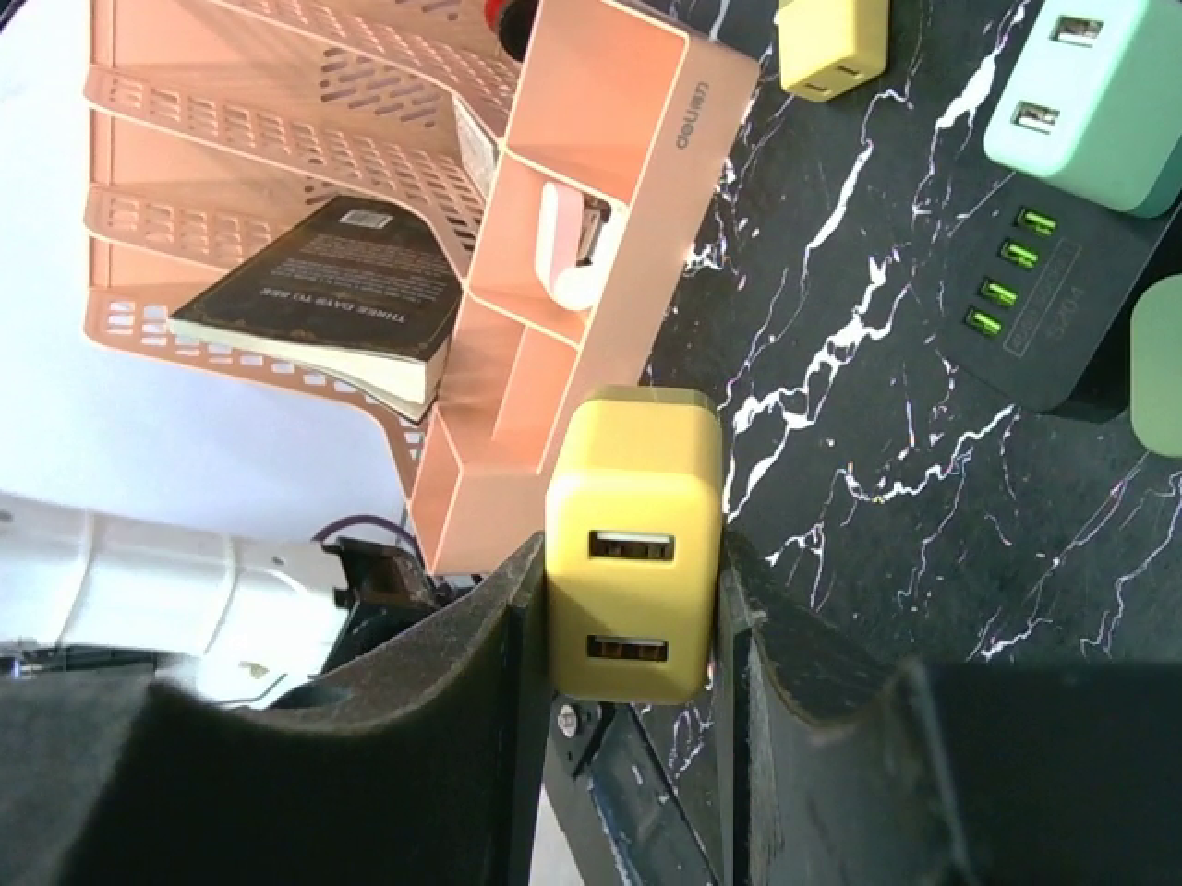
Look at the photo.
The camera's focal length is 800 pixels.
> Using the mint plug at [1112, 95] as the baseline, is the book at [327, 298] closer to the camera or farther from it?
farther
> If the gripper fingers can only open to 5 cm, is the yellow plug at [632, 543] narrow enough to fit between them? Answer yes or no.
Yes.
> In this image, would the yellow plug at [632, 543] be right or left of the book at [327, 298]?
right
